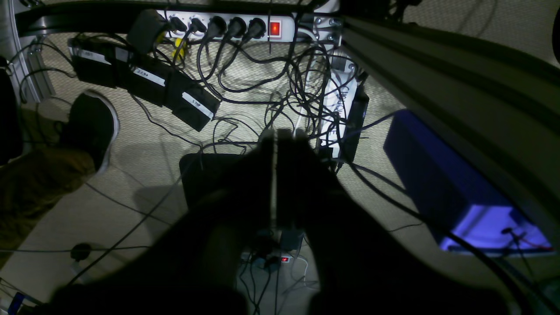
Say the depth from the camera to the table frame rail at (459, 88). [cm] approx. 17.1 cm
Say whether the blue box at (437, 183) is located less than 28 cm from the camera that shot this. yes
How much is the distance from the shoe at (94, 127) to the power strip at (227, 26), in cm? approx. 56.4 cm
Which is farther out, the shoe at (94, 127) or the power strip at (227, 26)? the shoe
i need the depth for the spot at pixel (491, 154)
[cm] approx. 14.4 cm
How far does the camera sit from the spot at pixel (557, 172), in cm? approx. 11.1 cm
